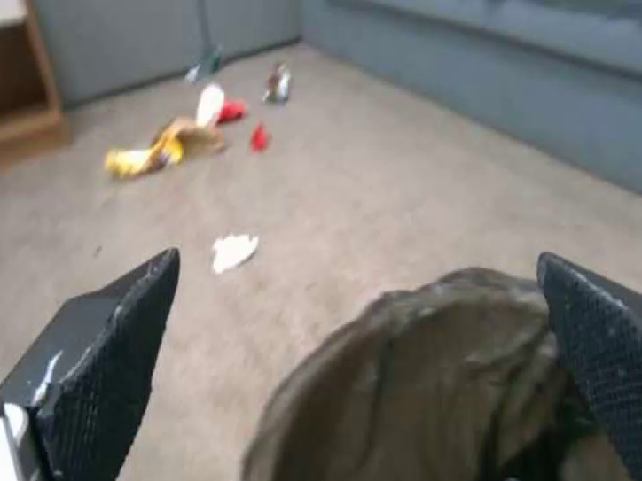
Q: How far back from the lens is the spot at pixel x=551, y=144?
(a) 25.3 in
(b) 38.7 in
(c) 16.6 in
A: (b)
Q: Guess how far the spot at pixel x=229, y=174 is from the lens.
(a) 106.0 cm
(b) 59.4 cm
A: (a)
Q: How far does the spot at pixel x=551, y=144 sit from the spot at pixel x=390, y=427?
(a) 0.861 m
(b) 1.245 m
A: (a)
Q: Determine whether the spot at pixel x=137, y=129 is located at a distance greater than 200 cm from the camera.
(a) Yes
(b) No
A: (b)
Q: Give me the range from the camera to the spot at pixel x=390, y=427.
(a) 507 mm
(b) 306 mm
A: (b)
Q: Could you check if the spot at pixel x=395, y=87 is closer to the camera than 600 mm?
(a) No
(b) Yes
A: (a)
